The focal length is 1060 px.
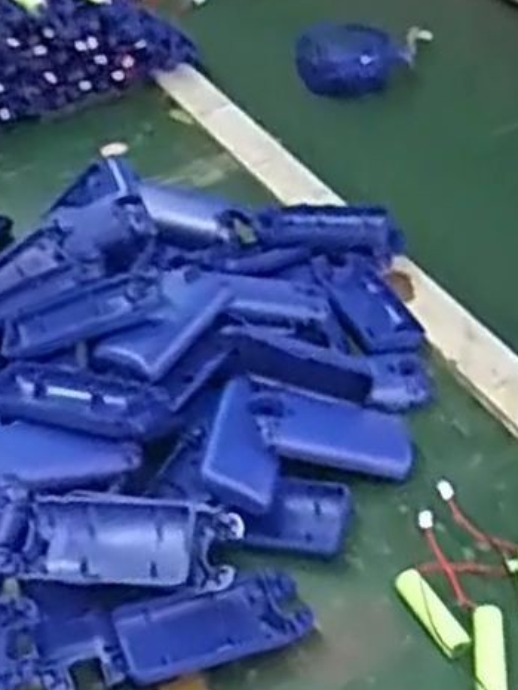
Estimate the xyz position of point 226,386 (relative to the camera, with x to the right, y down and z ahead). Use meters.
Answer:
(-0.019, 0.025, 0.618)

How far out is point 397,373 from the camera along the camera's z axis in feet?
2.128

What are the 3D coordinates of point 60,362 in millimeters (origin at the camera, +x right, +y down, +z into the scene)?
(-112, 11, 611)

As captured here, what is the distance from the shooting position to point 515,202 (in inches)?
44.24

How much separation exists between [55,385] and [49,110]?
45.2 centimetres

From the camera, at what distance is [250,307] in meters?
0.662

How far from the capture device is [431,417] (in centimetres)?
63.2

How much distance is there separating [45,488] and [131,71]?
1.794ft

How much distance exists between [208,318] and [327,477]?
121mm

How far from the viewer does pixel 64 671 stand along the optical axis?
1.655 feet

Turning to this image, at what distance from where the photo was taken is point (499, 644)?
19.74 inches

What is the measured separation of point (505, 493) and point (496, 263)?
587mm

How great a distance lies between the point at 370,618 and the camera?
53.2cm

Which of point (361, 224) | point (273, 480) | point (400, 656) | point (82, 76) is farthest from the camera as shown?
point (82, 76)

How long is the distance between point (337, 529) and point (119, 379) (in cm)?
14.7

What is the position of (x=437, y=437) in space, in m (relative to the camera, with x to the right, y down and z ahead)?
(0.105, 0.054, 0.621)

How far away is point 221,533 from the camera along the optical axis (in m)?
0.538

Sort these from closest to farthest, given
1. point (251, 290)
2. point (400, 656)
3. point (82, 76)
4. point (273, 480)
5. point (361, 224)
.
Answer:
1. point (400, 656)
2. point (273, 480)
3. point (251, 290)
4. point (361, 224)
5. point (82, 76)

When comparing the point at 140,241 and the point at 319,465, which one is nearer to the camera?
the point at 319,465

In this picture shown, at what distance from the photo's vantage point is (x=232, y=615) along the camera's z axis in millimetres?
531

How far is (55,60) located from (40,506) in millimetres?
538

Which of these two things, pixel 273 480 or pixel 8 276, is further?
pixel 8 276

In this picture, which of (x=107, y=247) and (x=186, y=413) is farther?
(x=107, y=247)
